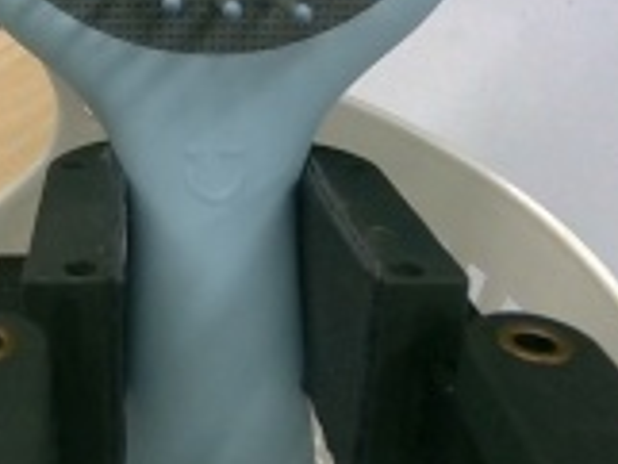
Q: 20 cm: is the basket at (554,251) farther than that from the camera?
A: No.
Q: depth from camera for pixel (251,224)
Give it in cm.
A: 9.6
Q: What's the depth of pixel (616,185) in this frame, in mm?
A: 294
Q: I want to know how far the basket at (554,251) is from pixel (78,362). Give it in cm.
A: 8.0
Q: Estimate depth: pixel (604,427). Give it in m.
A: 0.067
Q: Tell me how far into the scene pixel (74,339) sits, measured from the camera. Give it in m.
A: 0.076
